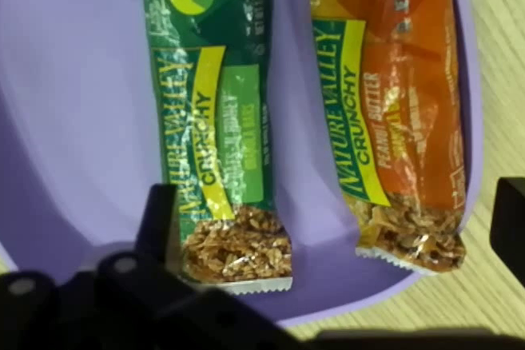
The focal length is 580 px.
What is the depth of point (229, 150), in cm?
20.5
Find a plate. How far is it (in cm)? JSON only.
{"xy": [61, 57], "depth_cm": 22.1}
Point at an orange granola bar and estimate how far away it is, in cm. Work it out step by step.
Pixel: (401, 80)
Endpoints: (325, 105), (458, 87)
Apparent span = √((458 − 325)² + (105 − 87)²) = 134 px
Physical span ≈ 4.3 cm
Depth = focal length × physical span ÷ apparent span = 580 × 4.3 ÷ 134 = 18.6 cm
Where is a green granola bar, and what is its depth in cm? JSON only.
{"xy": [217, 121], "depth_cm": 20.0}
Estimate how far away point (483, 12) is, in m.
0.208
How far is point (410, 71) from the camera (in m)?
0.173
